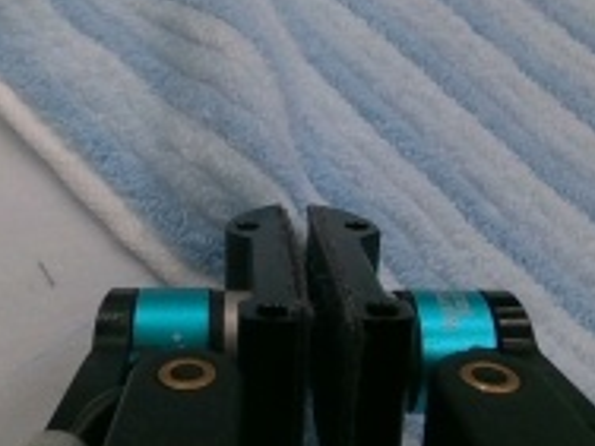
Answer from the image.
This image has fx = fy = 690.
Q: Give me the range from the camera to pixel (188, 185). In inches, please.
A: 5.0 in
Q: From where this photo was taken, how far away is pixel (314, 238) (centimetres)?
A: 9.5 cm
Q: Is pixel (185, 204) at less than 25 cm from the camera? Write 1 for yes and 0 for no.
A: 1
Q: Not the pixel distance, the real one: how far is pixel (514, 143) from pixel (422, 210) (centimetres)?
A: 2.8 cm
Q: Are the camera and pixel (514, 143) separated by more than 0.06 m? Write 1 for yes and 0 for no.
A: 1
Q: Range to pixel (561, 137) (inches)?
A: 5.8 in
